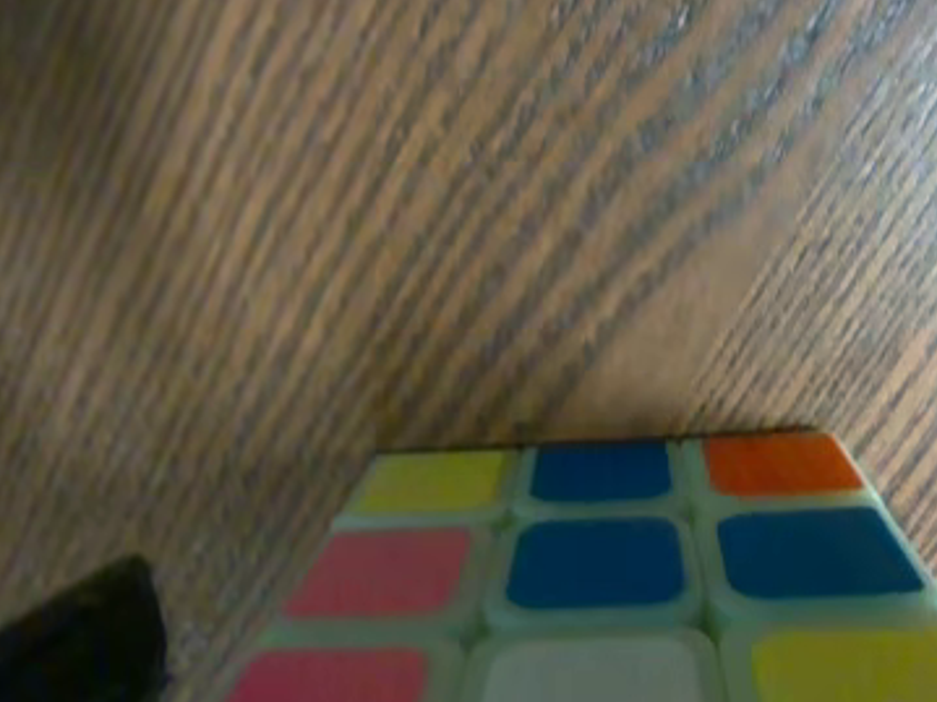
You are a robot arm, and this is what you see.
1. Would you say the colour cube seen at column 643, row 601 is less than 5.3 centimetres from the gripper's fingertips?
yes
